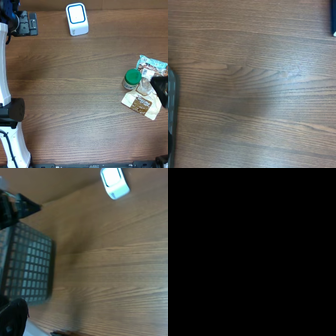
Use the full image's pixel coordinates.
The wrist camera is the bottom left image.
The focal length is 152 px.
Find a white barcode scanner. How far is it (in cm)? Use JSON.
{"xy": [115, 181], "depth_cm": 62.1}
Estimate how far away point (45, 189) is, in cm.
90.0
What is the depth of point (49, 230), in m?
0.922
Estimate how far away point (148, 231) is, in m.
0.558
